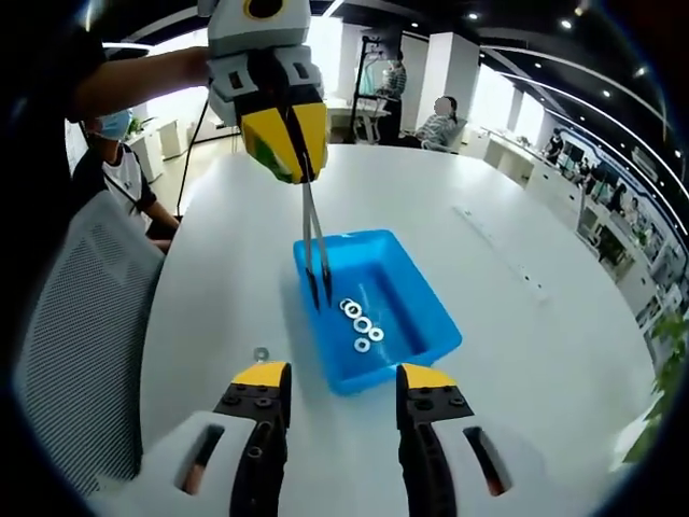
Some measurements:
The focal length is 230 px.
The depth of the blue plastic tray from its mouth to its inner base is 2.0 in.
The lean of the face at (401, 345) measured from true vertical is 89°.
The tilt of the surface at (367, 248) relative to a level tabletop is 81°.
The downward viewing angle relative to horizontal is 43°.
